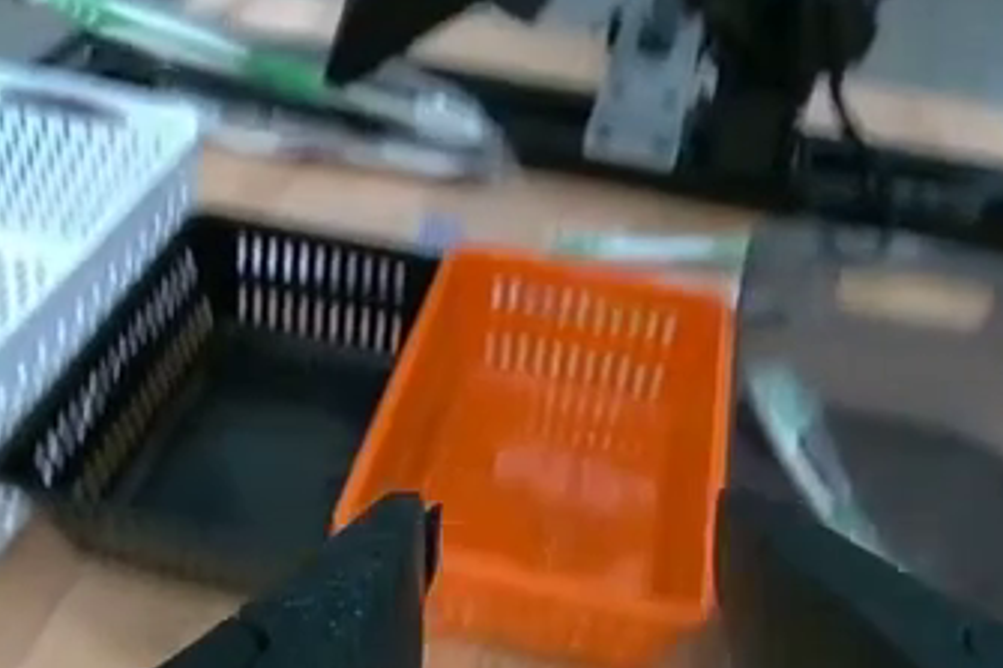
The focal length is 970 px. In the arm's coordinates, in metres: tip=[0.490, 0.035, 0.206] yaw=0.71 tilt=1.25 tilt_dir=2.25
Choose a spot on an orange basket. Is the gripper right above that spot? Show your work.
Orange basket: pixel (549, 420)
Going straight down, the gripper lands: below the image
Error right in the image: about 0.034 m
Error up in the image: about 0.217 m
Image right, in the arm's axes = (cos(yaw), sin(yaw)) = (cos(0.71), sin(0.71)) = (0.758, 0.652)
Image up, in the arm's axes = (-sin(yaw), cos(yaw)) = (-0.652, 0.758)
Move = error right * image right + error up * image up = 0.034 * (0.758, 0.652) + 0.217 * (-0.652, 0.758) = (-0.116, 0.187) m
New position = tip + move = (0.490, 0.035) + (-0.116, 0.187) = (0.374, 0.222) m
Length of the move = sqrt((-0.116)^2 + 0.187^2) = 0.220 m
Lined up (within 0.02 m)? 0.220 >= 0.02, so no
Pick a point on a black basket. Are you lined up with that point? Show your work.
Black basket: pixel (184, 447)
Going straight down, the gripper lands: below the image
Error right in the image: about -0.109 m
Error up in the image: about 0.197 m
Image right, in the arm's axes = (cos(yaw), sin(yaw)) = (cos(0.71), sin(0.71)) = (0.758, 0.652)
Image up, in the arm's axes = (-sin(yaw), cos(yaw)) = (-0.652, 0.758)
Move = error right * image right + error up * image up = -0.109 * (0.758, 0.652) + 0.197 * (-0.652, 0.758) = (-0.211, 0.078) m
New position = tip + move = (0.490, 0.035) + (-0.211, 0.078) = (0.279, 0.113) m
Length of the move = sqrt((-0.211)^2 + 0.078^2) = 0.225 m
Lined up (within 0.02 m)? 0.225 >= 0.02, so no
